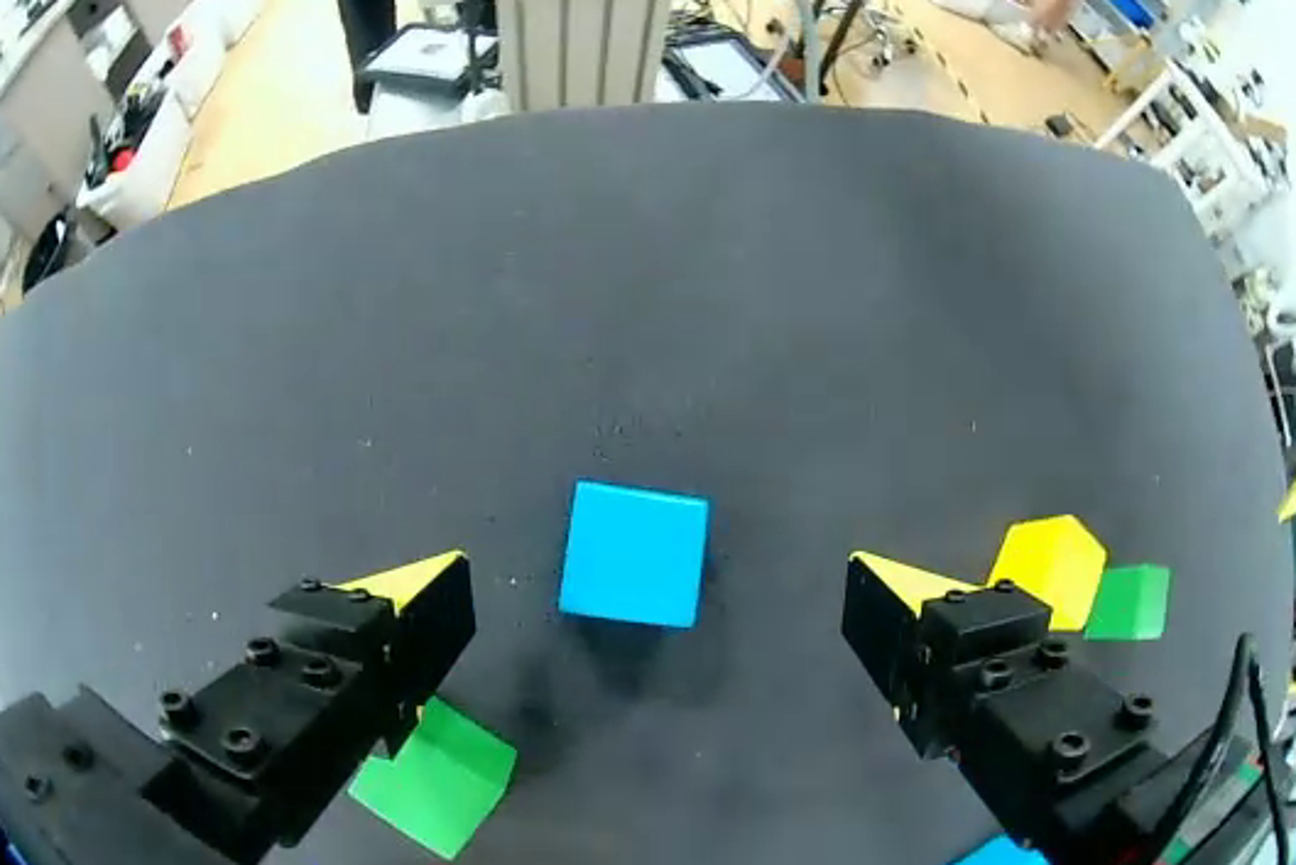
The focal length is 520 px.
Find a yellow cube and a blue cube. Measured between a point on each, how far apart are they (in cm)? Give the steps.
Yellow cube: at (1049, 557), depth ~ 12.7 cm
Blue cube: at (638, 542), depth ~ 10.8 cm
Gap across the image ~ 12.9 cm
Depth gap = 12.7 - 10.8 = 1.9 cm
Total distance = sqrt(gap across the image**2 + depth gap**2) = sqrt(12.9**2 + 1.9**2) = 13.0 cm
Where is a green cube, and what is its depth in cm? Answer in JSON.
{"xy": [442, 787], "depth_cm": 8.1}
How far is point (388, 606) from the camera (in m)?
0.072
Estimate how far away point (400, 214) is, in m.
0.160
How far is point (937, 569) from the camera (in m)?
0.147
